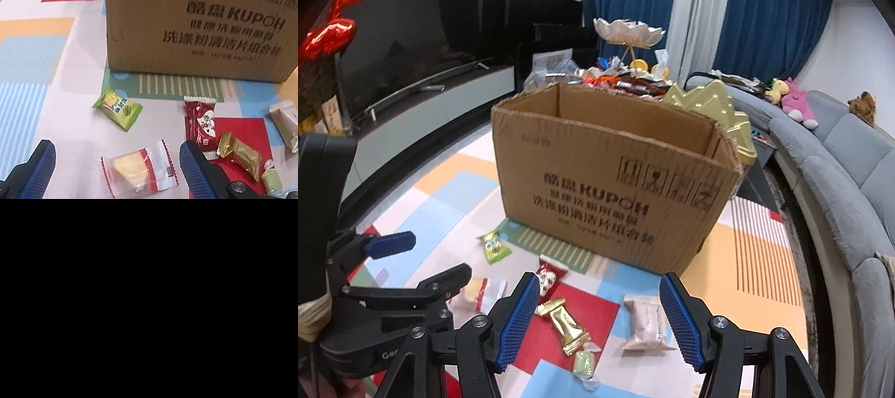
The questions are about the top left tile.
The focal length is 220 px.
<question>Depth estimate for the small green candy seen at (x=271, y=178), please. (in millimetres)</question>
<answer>around 153mm</answer>
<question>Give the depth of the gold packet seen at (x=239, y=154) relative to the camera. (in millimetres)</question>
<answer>around 165mm</answer>
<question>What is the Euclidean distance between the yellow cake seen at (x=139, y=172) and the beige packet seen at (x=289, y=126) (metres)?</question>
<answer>around 0.164m</answer>
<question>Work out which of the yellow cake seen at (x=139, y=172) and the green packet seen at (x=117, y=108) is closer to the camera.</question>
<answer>the yellow cake</answer>
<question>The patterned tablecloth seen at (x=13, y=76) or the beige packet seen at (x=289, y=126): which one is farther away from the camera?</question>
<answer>the patterned tablecloth</answer>
